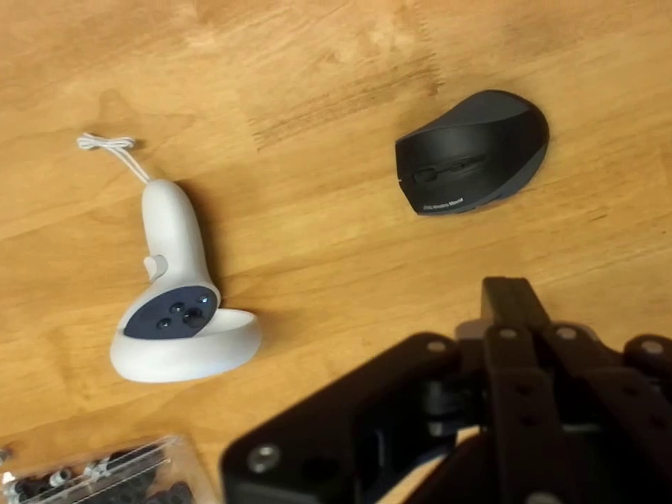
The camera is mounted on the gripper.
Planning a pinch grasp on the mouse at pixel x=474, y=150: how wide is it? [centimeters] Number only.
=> 6.6
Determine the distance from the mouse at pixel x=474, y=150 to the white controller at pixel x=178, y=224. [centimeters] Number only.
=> 20.3
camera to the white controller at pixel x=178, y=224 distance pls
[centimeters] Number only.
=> 34.7
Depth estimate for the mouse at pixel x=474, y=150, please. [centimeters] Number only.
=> 31.9
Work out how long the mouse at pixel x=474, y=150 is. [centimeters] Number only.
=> 10.2
